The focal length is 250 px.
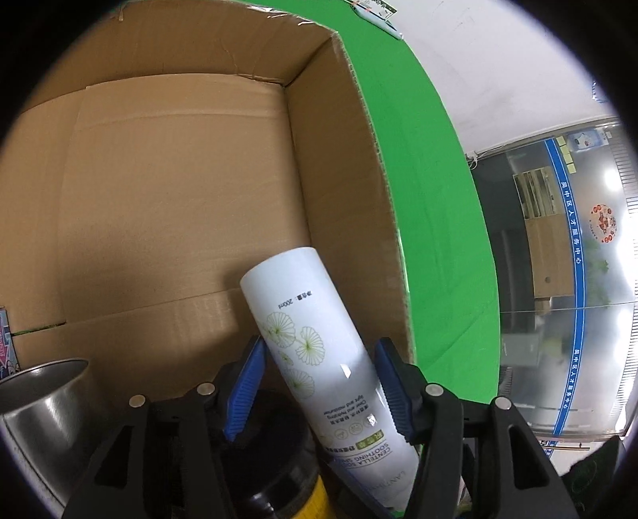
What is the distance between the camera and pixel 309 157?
16.7 centimetres

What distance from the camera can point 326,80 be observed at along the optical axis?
0.449 ft

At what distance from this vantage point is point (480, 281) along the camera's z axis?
0.380 m

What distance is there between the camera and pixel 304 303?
0.363ft

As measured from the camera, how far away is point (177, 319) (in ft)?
0.409

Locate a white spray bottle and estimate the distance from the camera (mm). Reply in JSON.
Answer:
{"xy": [314, 351], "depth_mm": 108}

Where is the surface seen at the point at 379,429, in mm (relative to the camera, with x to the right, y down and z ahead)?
(30, 77, 103)

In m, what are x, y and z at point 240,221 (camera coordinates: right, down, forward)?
(-0.050, -0.034, 0.150)

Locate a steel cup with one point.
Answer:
(43, 407)

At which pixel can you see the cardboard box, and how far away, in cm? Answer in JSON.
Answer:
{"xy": [179, 179], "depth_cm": 12.6}

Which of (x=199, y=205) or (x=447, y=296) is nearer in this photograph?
(x=199, y=205)

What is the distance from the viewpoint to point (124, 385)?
0.099 metres

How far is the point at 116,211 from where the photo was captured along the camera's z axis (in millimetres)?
103

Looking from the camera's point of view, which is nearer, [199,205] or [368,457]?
[368,457]

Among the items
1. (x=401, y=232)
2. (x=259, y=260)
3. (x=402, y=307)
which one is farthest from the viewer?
(x=401, y=232)

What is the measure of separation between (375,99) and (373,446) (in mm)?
374

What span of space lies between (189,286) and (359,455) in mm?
133

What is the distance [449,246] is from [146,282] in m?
0.355

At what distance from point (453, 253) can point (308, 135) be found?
27.1cm

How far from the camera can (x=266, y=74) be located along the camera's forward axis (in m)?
0.156
